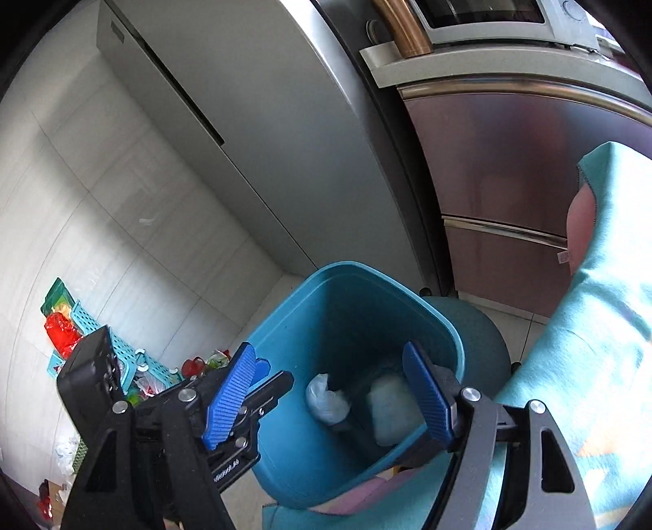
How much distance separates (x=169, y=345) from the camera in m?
1.02

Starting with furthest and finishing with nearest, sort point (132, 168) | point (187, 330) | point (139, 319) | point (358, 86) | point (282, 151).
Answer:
point (187, 330) → point (139, 319) → point (132, 168) → point (282, 151) → point (358, 86)

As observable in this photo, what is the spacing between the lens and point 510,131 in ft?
0.91

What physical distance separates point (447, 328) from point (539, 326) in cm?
72.3

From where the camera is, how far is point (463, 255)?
607mm

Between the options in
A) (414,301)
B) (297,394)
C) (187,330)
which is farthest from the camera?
(187,330)

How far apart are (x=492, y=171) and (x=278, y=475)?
55.8 cm

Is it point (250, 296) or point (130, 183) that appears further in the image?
point (250, 296)

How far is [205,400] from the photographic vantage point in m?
0.07

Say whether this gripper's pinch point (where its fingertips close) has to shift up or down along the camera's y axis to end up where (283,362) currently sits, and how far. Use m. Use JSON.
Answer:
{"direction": "down", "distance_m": 0.063}

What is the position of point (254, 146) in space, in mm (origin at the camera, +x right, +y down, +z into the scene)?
(-196, -367, 583)

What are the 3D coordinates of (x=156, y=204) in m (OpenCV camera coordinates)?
(-0.741, -0.338, 0.858)

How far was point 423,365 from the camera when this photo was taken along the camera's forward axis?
3.64 inches

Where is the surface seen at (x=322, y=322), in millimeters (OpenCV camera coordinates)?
(-7, 48, 304)

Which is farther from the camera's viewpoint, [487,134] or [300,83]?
[300,83]

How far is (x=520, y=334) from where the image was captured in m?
0.60

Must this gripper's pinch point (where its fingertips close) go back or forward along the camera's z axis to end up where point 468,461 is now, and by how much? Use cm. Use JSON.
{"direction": "back", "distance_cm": 8.5}

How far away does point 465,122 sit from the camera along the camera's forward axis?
1.071ft

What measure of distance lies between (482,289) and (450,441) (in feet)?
2.42

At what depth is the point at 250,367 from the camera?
11.0 centimetres

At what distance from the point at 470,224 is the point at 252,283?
107.6cm

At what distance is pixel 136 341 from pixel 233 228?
731mm

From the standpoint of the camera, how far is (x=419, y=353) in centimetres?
10.0

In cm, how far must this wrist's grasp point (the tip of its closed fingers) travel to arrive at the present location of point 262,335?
16.2

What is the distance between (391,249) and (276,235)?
1.760 ft

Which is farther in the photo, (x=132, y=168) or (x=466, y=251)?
(x=132, y=168)

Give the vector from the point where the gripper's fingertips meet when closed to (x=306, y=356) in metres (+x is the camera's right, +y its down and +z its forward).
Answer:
(-0.028, 0.060, 0.185)
